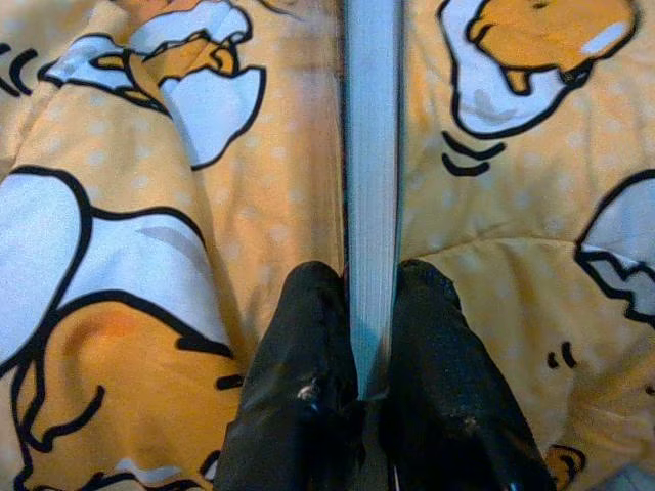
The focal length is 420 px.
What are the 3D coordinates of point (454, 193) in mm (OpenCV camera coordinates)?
(77, -30, 249)

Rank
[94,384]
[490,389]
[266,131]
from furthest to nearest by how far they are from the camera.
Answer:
[266,131] → [94,384] → [490,389]

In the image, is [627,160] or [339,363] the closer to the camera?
[339,363]

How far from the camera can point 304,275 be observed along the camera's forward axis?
0.082 meters

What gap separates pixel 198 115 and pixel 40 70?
107 mm

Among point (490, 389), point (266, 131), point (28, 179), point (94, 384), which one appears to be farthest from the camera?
point (266, 131)

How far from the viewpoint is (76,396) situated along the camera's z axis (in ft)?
0.664

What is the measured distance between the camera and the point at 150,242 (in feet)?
0.713

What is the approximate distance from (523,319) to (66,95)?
12.46 inches

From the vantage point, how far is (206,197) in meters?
0.258

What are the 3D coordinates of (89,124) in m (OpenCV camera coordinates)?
(-0.147, -0.074, 0.257)

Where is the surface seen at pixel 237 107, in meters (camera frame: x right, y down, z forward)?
(-0.066, -0.101, 0.310)

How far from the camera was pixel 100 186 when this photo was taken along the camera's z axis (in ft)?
0.774

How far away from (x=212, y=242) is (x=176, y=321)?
53mm

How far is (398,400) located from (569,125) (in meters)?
0.258

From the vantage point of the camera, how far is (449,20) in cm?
32.7

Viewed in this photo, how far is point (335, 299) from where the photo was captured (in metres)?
0.076

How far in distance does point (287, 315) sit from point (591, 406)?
1.014ft

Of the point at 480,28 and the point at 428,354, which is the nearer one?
the point at 428,354

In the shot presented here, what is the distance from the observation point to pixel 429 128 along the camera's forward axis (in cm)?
26.9

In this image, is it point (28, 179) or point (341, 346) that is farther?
point (28, 179)

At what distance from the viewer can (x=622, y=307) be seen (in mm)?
254

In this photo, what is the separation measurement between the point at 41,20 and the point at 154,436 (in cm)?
29.5
